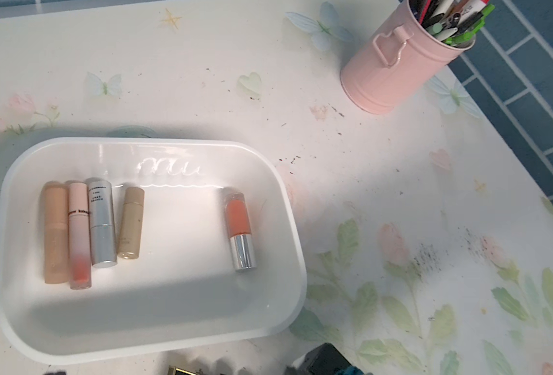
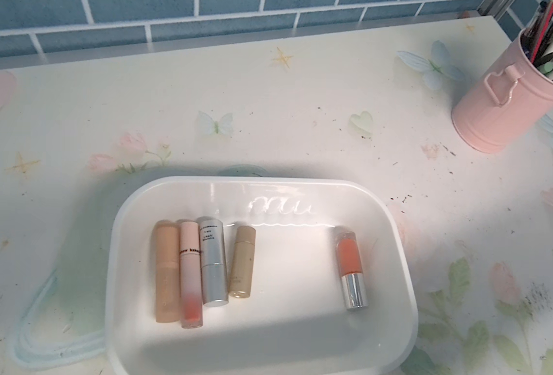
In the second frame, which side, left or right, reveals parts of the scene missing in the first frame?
left
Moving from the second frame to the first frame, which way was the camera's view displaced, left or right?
right
